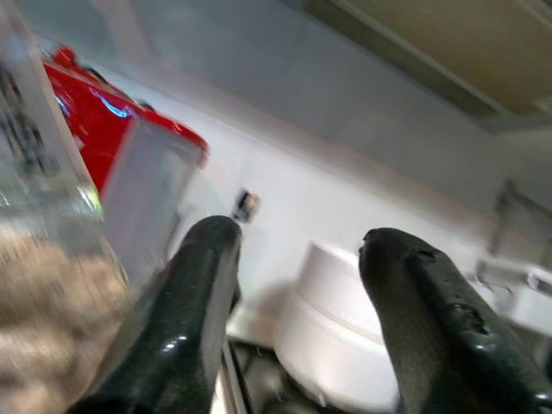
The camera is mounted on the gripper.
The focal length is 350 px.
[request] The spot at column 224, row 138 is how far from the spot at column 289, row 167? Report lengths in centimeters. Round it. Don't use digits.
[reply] thirteen centimetres
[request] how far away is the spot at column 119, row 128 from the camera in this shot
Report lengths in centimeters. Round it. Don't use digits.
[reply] thirty-four centimetres
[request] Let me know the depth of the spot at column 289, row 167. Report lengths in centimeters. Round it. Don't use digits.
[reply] sixty-two centimetres
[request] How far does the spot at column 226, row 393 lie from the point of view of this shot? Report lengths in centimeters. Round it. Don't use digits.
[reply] forty-four centimetres
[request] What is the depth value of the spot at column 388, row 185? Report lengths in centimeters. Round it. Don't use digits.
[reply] seventy-three centimetres
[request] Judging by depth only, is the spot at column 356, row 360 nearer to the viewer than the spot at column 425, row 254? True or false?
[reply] false
